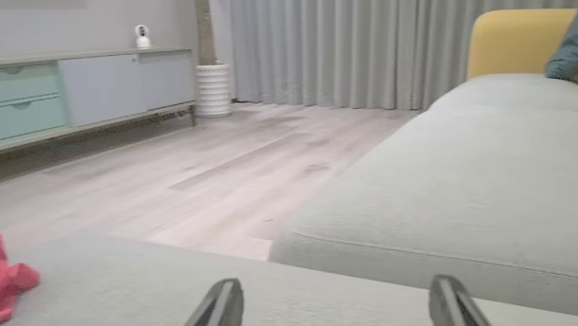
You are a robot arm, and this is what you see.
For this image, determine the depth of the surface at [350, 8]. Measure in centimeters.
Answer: Close to 381.7 cm.
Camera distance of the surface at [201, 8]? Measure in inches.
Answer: The surface at [201, 8] sits about 141.5 in away.
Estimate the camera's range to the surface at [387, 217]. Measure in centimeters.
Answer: That's 60.9 cm.
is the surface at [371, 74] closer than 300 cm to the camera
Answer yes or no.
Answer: No
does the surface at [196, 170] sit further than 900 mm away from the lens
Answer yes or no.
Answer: Yes
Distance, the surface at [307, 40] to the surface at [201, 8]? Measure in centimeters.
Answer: About 87.5 cm.
